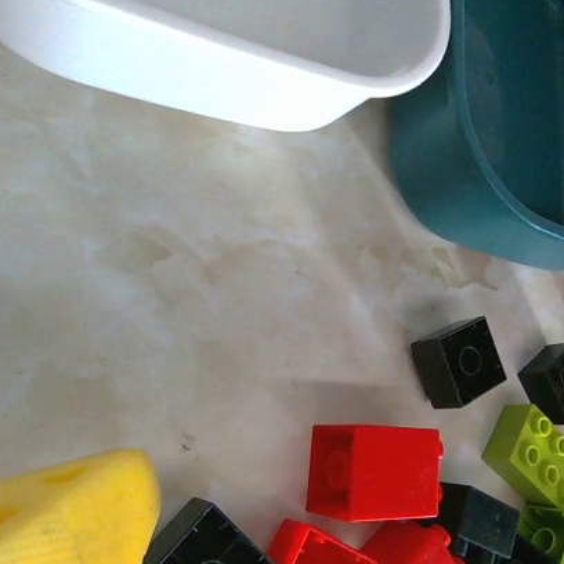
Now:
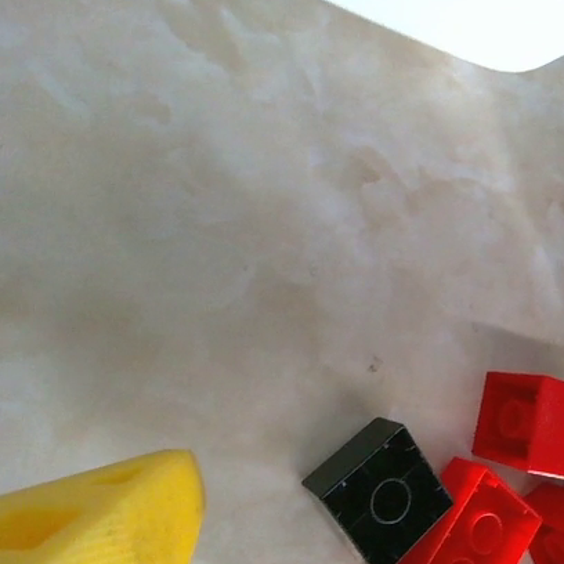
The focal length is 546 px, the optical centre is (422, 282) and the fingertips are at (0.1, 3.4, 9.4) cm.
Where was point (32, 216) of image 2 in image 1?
out of view
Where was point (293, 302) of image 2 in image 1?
[84, 396]
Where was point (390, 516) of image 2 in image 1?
out of view
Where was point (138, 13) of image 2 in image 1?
out of view
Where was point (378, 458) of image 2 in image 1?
[187, 544]
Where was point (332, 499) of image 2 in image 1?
out of view
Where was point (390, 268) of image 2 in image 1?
[193, 343]
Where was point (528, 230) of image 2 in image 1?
[340, 279]
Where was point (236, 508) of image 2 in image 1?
out of view
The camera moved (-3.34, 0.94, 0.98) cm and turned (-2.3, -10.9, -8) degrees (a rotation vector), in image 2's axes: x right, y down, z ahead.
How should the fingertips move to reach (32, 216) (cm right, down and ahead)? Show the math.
Match in image 1: out of view, so can't triangulate
Depth by eye ~ 14.2 cm
Right of the camera ~ -10.3 cm
Down from the camera ~ -1.7 cm
From the fingertips = (right, down, depth) - fingertips = (-10.3, -1.7, 14.2) - (0.1, 3.4, 9.4) = (-10.4, -5.1, 4.8) cm
Between the fingers? no
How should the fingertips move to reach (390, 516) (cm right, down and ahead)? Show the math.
Match in image 1: out of view, so can't triangulate
Depth by eye ~ 16.0 cm
Right of the camera = (x - centre x) * depth / focal length = (390 - 422) * 16.0 / 546 = -0.9 cm
Down from the camera = (y - centre y) * depth / focal length = (516 - 282) * 16.0 / 546 = 6.9 cm
From the fingertips = (right, down, depth) - fingertips = (-0.9, 6.9, 16.0) - (0.1, 3.4, 9.4) = (-1.0, 3.5, 6.6) cm
Between the fingers? no
